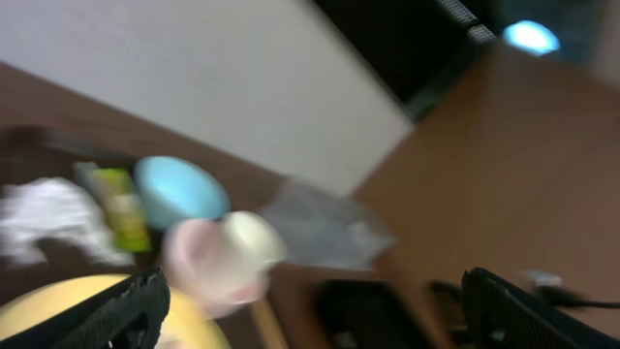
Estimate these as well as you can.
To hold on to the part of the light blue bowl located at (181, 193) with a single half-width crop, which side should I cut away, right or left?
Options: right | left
right
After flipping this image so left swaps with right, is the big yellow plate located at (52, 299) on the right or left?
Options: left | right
right
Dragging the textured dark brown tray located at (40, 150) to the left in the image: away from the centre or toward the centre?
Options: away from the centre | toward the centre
away from the centre
